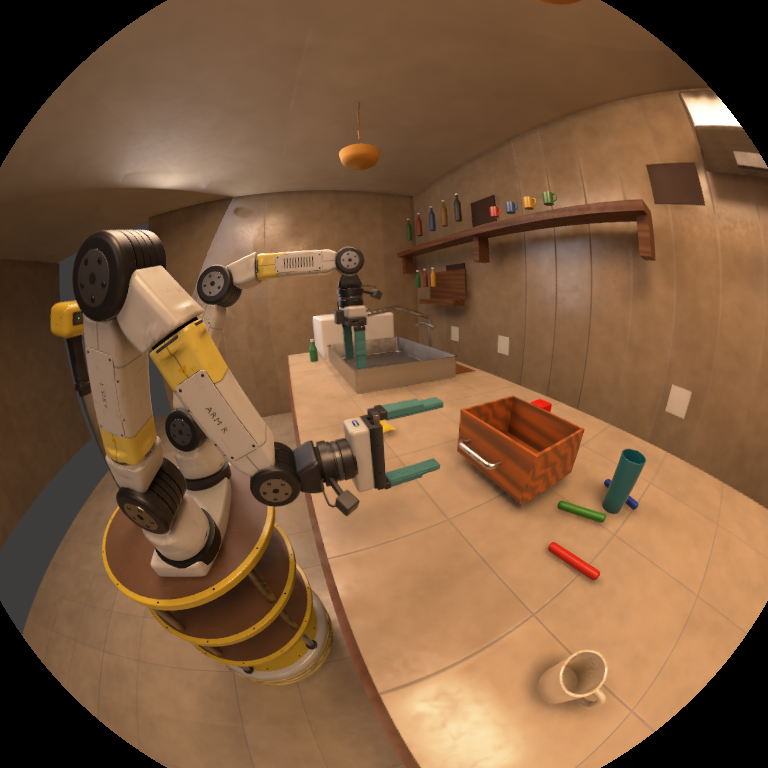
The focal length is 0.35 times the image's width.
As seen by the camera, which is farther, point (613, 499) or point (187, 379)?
point (613, 499)

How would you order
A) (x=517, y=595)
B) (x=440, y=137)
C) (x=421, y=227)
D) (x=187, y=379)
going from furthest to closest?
(x=421, y=227)
(x=440, y=137)
(x=517, y=595)
(x=187, y=379)

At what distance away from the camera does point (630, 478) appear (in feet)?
1.307

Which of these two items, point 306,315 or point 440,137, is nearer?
point 440,137

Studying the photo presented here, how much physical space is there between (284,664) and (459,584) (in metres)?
0.894

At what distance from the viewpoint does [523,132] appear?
1234 millimetres

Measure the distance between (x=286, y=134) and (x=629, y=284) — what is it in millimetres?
2644

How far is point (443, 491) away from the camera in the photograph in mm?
644

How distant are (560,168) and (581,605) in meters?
2.309

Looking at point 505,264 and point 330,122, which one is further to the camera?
point 505,264

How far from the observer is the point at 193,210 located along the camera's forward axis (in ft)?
6.982

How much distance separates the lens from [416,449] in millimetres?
847

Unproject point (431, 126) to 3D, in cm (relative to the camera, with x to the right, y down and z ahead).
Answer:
(37.7, -204.2, 137.8)

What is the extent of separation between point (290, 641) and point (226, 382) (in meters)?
0.876

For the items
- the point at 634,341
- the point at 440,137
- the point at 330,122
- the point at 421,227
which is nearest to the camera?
the point at 634,341

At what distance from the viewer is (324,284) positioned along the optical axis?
304.5 cm

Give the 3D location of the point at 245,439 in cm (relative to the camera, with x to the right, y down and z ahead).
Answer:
(-16.6, 6.6, 28.4)

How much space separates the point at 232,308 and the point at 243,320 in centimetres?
20.5

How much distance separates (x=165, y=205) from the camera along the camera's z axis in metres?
1.814

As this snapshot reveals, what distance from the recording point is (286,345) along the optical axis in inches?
121.79

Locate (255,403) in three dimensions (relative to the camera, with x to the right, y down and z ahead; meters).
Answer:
(-1.651, 0.251, 3.140)

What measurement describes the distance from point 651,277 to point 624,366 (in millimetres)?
580

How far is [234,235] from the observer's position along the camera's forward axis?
8.042 ft
